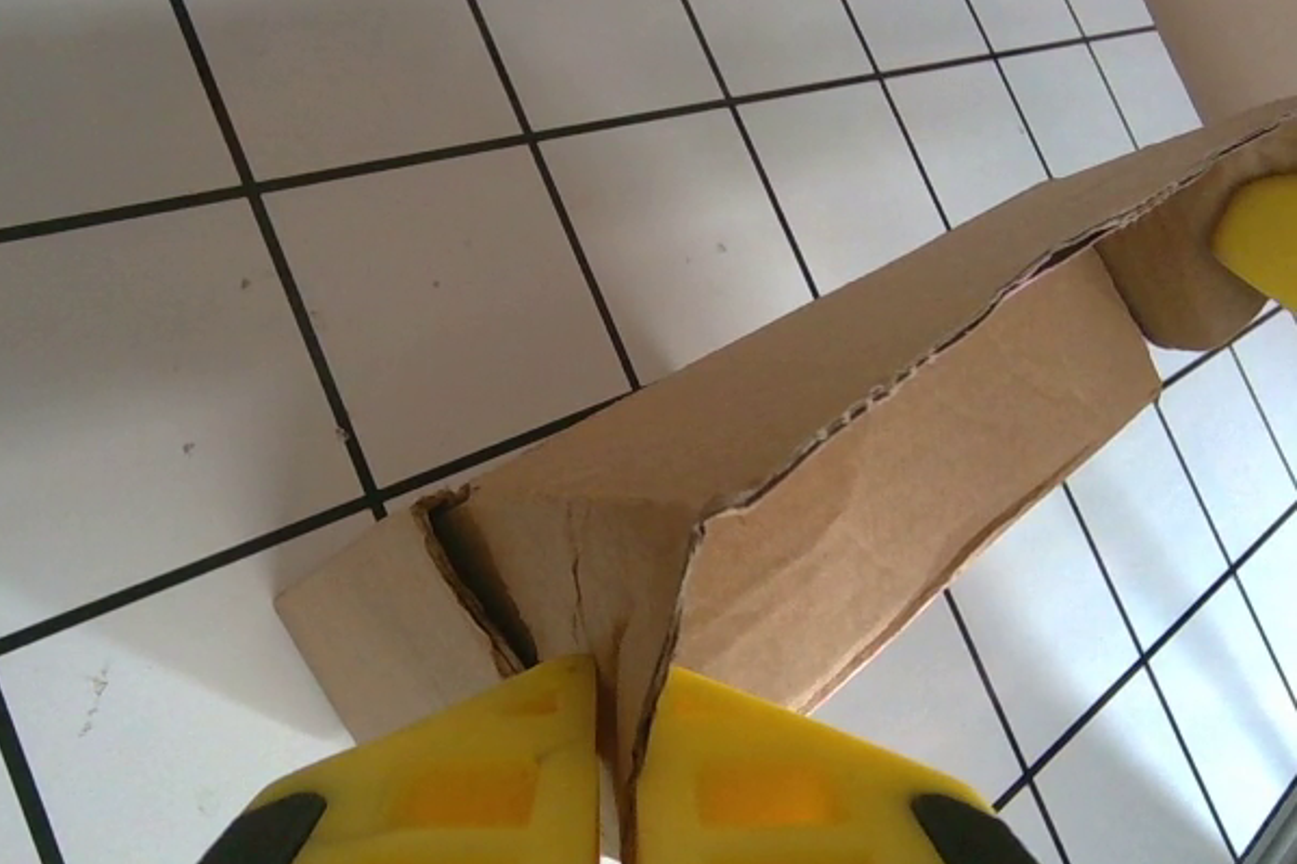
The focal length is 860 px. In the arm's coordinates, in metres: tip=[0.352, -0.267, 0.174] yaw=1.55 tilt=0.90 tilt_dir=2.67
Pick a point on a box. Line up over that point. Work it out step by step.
Box: at (843, 483)
Going straight down, the gripper lands at: (328, 687)
Error right in the picture ≈ 0.043 m
Error up in the picture ≈ 0.029 m
Picture right, in the arm's axes = (cos(yaw), sin(yaw)) = (cos(1.55), sin(1.55)) = (0.021, 1.000)
Picture up, in the arm's axes = (-sin(yaw), cos(yaw)) = (-1.000, 0.021)
Move = error right · picture right + error up · picture up = 0.043 · (0.021, 1.000) + 0.029 · (-1.000, 0.021) = (-0.028, 0.044) m
Target = tip + move = (0.352, -0.267) + (-0.028, 0.044) = (0.324, -0.223) m
Distance to move = √((-0.028)² + 0.044²) = 0.052 m
Lined up before moving (within 0.02 m)? 0.052 ≥ 0.02, so no
